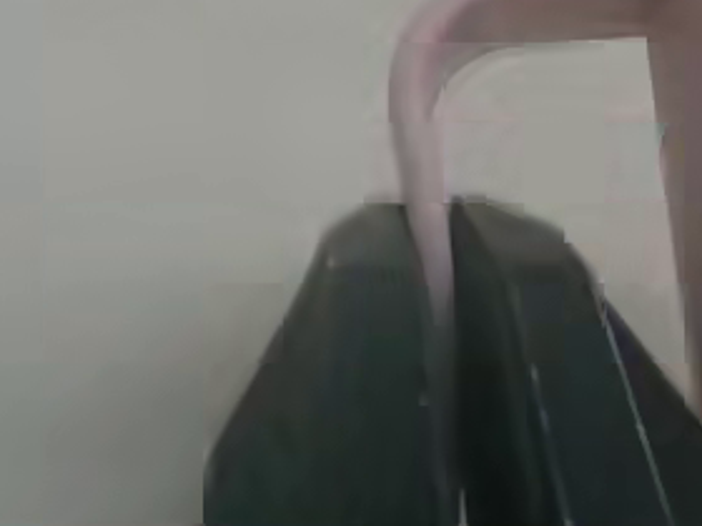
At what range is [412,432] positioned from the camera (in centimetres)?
6.2

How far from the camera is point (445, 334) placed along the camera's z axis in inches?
3.09

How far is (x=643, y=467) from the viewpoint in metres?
0.06

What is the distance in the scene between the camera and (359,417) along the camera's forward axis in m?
0.06

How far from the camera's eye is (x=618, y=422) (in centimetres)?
6.5
